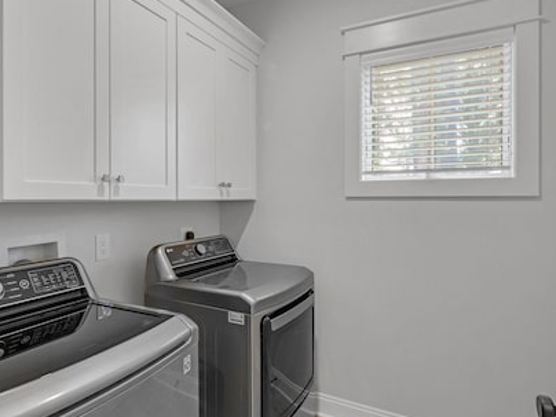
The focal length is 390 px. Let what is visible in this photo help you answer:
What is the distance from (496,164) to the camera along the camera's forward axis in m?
1.98

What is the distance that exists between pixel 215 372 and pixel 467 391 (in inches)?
52.1

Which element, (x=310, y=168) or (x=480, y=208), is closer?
(x=480, y=208)

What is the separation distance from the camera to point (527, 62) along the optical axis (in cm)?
190

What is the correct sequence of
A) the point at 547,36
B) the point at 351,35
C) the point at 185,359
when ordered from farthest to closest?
the point at 351,35 → the point at 547,36 → the point at 185,359

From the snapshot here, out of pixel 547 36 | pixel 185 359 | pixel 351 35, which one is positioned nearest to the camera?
pixel 185 359

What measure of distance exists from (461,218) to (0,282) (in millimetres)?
2018

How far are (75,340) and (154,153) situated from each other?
885 mm

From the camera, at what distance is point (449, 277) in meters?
2.08

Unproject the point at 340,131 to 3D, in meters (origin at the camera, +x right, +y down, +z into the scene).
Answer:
(0.36, -0.44, 2.31)

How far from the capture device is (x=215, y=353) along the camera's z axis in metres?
1.62

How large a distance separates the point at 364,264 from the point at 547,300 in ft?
2.83

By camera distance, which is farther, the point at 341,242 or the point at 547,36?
the point at 341,242

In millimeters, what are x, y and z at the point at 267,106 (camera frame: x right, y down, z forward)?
(-72, -644, 2520)

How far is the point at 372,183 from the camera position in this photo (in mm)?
2224

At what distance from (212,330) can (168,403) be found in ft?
1.72

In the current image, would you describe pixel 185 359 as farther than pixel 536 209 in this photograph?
No

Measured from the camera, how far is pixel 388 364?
2.21m

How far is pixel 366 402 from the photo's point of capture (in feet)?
7.40

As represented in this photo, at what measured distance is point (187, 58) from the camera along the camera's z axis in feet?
6.20

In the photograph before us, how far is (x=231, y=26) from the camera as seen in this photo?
2226 mm

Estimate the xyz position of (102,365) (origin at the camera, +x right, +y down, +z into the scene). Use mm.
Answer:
(-424, 379, 916)

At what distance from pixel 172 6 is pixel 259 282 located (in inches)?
51.9
